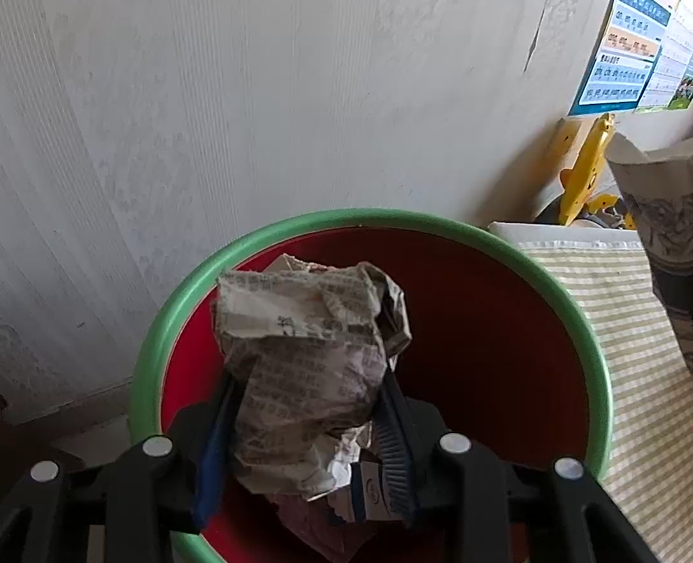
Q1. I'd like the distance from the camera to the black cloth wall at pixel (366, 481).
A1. Not visible

Q2. Give a pixel on the patterned wall, and its distance along the optical axis in cm.
A2. (184, 64), 24.0 centimetres

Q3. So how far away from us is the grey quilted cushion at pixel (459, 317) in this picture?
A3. Not in this picture

